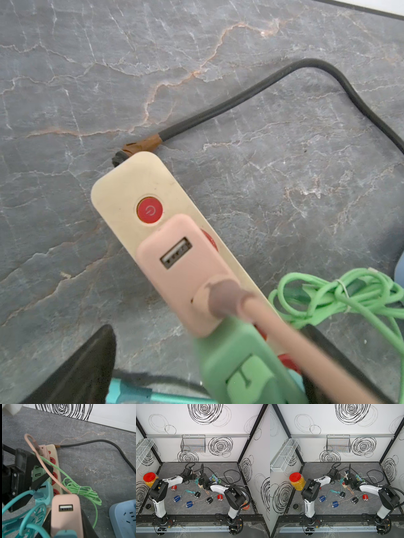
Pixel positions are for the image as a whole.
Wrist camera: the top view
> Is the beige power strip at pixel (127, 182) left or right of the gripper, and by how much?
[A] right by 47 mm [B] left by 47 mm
B
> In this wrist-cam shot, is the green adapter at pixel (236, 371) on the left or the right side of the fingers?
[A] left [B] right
B
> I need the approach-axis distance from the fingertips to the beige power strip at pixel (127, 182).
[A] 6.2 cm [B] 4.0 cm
A
